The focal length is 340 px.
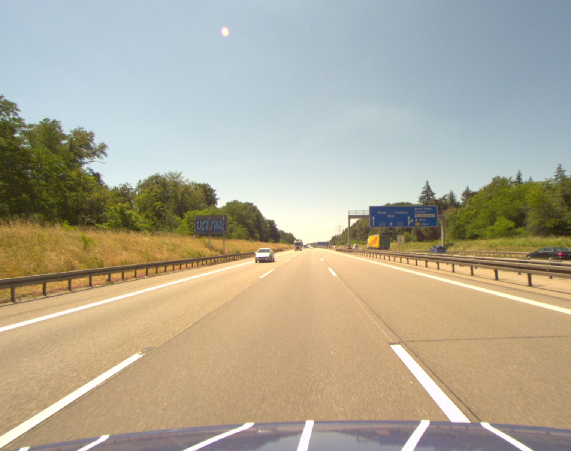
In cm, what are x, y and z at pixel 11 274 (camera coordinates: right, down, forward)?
(-1068, 197, 1413)

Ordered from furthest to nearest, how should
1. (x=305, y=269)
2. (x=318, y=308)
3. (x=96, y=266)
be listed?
(x=305, y=269) > (x=96, y=266) > (x=318, y=308)

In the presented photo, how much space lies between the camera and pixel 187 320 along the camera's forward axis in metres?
7.98

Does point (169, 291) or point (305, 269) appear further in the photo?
point (305, 269)

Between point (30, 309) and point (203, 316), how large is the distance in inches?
242

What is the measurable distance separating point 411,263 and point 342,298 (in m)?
15.7

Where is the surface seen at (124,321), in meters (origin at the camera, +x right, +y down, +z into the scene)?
(-3.82, 2.31, 8.31)

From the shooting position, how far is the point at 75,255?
19.1 meters

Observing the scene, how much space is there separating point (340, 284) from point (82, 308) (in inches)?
347

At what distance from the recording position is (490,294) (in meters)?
9.43

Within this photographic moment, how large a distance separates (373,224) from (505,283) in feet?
197

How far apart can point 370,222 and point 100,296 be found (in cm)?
6265

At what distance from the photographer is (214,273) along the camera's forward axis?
2265 centimetres

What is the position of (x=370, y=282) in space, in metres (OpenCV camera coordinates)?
(3.52, 2.38, 13.56)

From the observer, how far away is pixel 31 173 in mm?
33852

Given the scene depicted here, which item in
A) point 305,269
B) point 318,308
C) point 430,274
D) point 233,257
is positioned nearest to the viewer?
point 318,308

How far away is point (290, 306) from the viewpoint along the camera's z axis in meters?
9.20

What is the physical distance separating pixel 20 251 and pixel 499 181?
79.9m

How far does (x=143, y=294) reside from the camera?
43.0 ft

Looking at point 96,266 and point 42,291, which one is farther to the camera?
point 96,266

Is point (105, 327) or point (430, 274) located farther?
point (430, 274)

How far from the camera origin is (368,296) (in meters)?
10.3

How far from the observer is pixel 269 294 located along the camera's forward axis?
11.8 m
